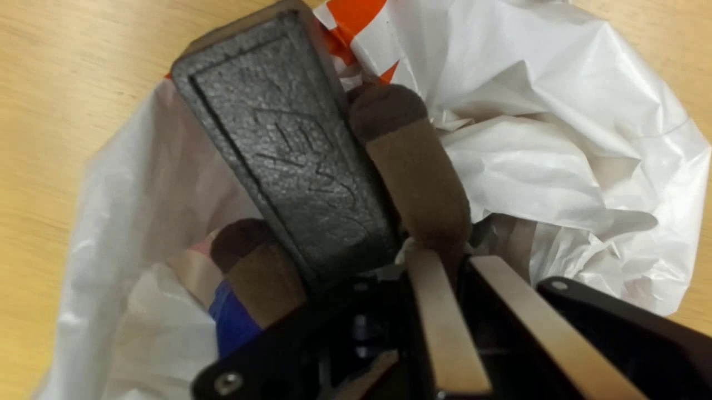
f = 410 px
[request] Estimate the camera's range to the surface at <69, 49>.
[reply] It's 23.1 cm away.
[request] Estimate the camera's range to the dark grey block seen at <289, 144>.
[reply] It's 13.2 cm away.
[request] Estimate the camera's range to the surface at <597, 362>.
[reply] It's 7.8 cm away.
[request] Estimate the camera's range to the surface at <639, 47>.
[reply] It's 21.1 cm away.
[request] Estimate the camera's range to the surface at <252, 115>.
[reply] It's 12.7 cm away.
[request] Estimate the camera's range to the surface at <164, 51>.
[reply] It's 22.8 cm away.
